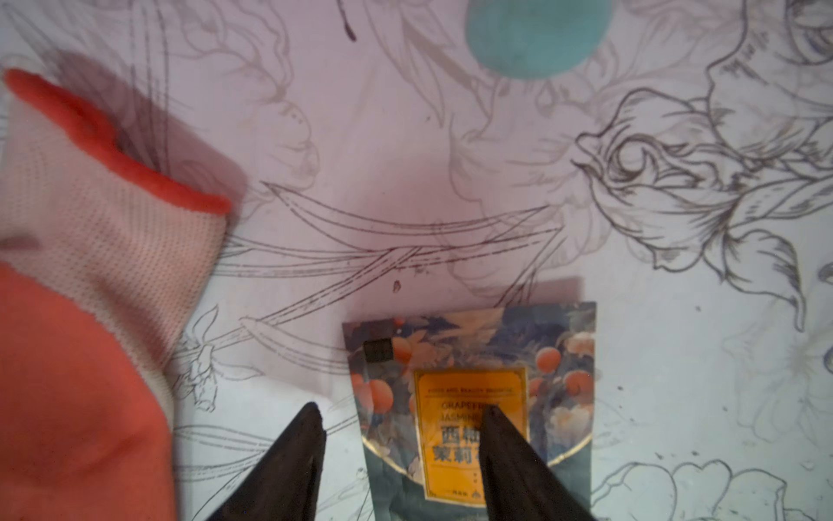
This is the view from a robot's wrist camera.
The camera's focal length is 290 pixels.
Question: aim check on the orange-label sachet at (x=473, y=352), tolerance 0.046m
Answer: Yes.

